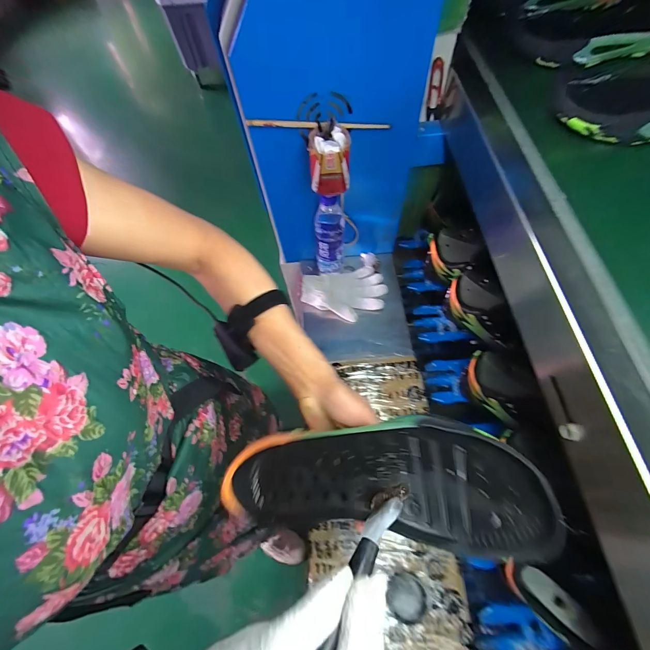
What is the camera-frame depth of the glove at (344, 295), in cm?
73.9
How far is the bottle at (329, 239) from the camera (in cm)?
70.6
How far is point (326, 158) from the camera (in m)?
0.500
